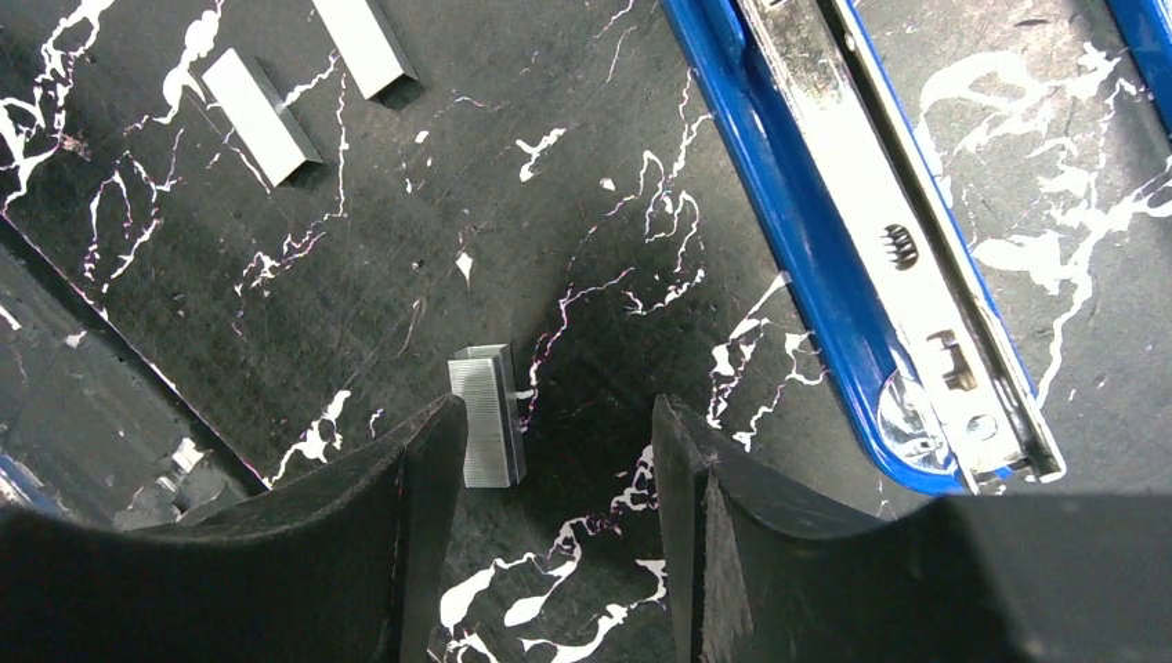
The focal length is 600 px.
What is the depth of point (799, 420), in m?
0.146
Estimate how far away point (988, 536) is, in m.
0.033
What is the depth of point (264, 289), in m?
0.172
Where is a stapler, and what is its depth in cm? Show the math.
Location: (864, 238)
Endpoints: (789, 273), (943, 201)
Size in pixels = sqrt((943 - 789)**2 + (273 - 201)**2) = 170 px
Physical size ~ 3.4 cm
Depth = focal length * physical size / size in pixels = 600 * 3.4 / 170 = 12.0 cm
